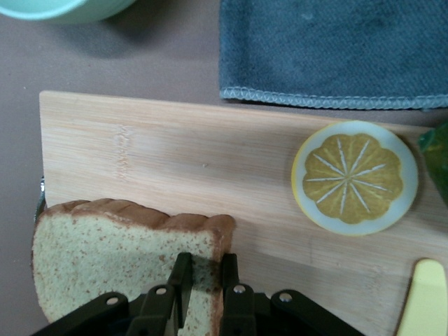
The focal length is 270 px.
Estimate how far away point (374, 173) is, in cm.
13.1
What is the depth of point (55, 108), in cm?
18.4
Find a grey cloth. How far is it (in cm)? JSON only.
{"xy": [329, 54], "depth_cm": 13.7}
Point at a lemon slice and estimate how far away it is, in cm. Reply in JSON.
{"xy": [355, 176], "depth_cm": 13.4}
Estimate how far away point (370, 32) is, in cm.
13.0
